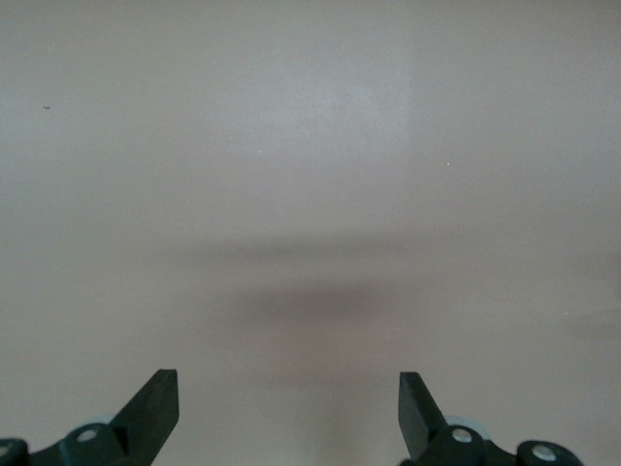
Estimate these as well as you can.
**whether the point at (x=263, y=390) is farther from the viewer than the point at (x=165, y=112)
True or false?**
True

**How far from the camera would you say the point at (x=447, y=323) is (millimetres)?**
~601 millimetres

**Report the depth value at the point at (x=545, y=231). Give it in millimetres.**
~568 millimetres

